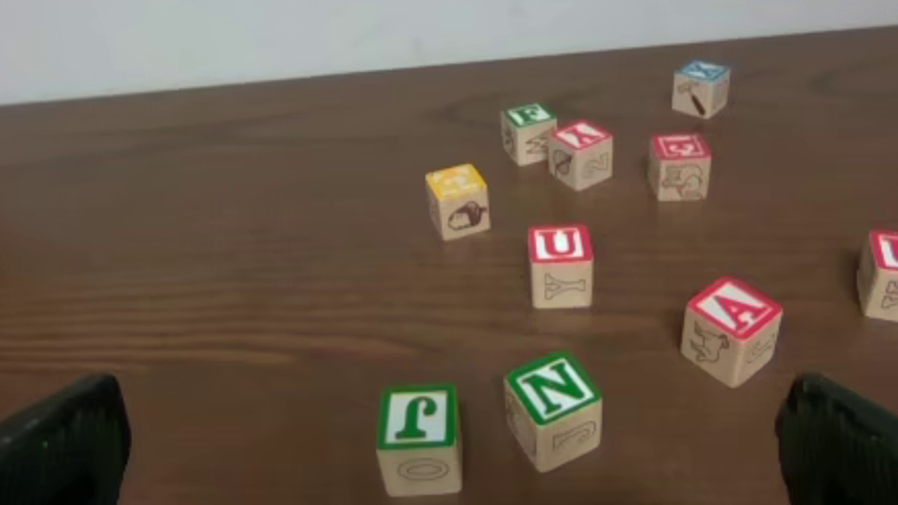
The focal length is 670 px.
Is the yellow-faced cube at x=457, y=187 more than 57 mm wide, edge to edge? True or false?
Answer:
False.
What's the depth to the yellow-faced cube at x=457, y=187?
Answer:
Approximately 38.7 cm.
